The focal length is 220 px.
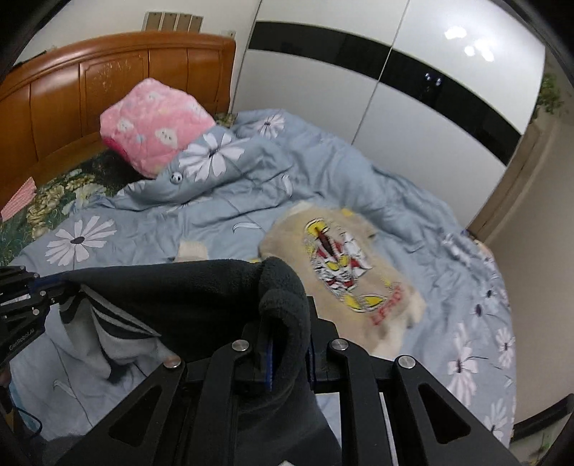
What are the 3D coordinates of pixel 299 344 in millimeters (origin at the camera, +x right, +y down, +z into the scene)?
(5, 37, 76)

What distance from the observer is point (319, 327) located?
0.09m

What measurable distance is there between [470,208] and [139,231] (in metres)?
1.82

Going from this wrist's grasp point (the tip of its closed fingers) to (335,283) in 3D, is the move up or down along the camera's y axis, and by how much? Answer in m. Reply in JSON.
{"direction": "down", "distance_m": 0.046}

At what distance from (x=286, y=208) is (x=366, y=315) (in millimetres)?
372

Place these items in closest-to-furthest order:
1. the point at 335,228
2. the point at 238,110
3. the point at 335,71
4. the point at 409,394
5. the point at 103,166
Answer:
the point at 409,394, the point at 335,228, the point at 103,166, the point at 335,71, the point at 238,110

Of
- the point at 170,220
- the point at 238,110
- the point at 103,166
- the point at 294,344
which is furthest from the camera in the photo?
the point at 238,110

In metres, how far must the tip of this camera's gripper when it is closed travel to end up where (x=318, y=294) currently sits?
0.32

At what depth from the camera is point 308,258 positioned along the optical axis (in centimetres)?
47.1

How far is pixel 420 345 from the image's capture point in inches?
15.75

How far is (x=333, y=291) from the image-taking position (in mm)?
448

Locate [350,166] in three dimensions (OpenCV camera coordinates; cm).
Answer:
(22.9, -27.9, 72.1)

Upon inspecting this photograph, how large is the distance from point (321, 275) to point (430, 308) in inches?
13.59

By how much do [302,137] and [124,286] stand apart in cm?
77.2

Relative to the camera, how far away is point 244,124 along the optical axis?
76.3 cm

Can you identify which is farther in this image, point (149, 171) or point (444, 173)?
point (444, 173)

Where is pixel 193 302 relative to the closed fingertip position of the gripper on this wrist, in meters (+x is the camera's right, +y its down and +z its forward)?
(-0.063, 0.001, 0.005)

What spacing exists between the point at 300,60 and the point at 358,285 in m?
1.59

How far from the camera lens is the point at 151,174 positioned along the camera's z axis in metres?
0.52

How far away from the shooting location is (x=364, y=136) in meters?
1.31

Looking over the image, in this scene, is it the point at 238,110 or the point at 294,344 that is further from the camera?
the point at 238,110

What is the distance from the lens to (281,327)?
0.08m

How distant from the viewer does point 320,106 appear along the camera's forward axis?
1334mm

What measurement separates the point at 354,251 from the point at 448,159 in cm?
120.5

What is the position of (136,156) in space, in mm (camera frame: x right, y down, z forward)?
(-430, -254, 491)

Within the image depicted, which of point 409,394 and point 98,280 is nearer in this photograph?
point 409,394

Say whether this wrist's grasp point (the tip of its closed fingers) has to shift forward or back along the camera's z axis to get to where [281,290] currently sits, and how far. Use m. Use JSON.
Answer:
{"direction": "back", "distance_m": 0.037}
